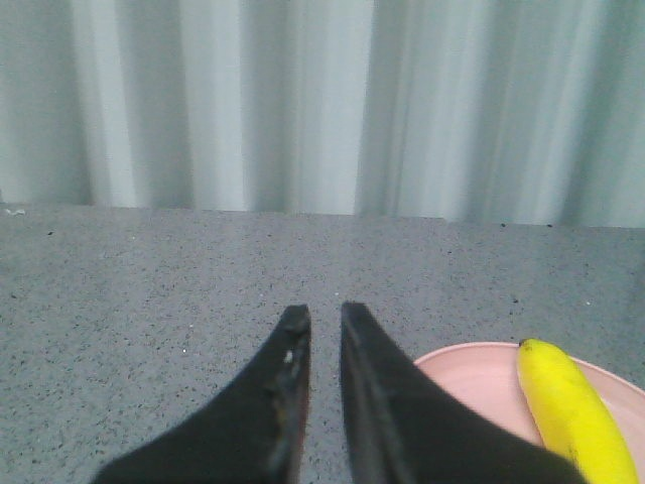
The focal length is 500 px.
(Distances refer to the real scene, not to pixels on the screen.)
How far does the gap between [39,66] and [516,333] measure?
0.595 metres

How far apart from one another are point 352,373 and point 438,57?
0.586 m

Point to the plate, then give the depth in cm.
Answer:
(474, 378), 36.3 cm

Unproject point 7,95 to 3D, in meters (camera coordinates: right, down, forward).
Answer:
(-0.374, -0.150, 0.594)

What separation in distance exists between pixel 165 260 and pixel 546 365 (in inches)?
14.59

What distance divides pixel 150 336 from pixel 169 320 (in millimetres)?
25

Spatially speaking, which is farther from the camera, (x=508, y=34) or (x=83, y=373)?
(x=508, y=34)

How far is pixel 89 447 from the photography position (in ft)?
1.004

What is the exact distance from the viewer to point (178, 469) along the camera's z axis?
0.172 ft

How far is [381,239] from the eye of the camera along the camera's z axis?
1.947 ft

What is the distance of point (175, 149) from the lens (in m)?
0.645

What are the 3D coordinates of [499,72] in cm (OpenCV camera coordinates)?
(21.3, -18.1, 60.5)

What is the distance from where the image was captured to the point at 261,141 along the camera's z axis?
63.2cm

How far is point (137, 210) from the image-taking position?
0.637 m

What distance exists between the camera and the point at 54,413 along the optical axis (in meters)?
0.328

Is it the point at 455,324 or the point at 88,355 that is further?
the point at 455,324

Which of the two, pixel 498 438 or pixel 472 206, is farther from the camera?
pixel 472 206

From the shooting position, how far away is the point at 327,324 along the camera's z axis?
1.423ft
